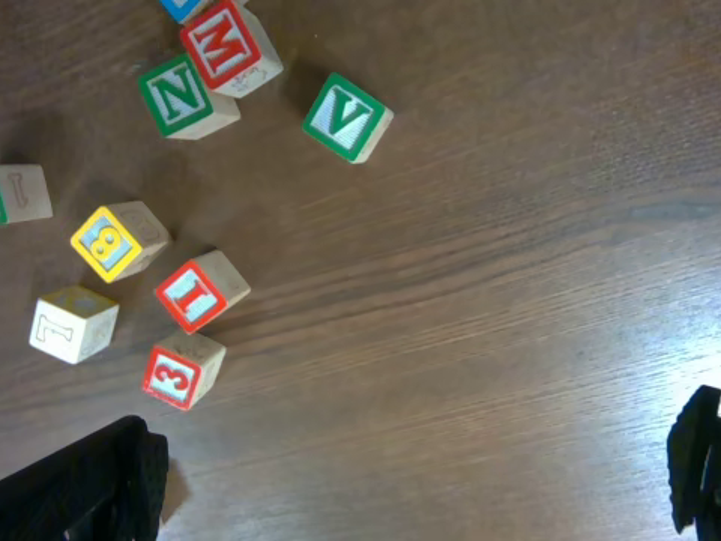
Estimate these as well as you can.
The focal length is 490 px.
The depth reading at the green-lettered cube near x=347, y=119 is 22.4 cm.
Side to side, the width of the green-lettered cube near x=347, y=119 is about 3.3 cm.
